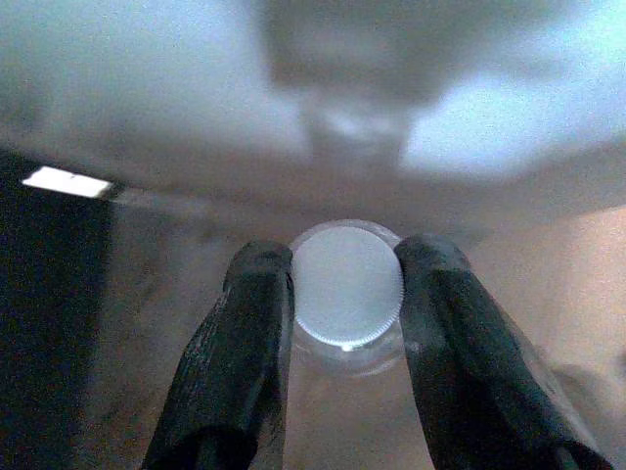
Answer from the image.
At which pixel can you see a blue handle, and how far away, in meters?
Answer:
Not in this picture
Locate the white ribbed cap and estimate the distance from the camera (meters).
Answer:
[347, 284], 0.095 m
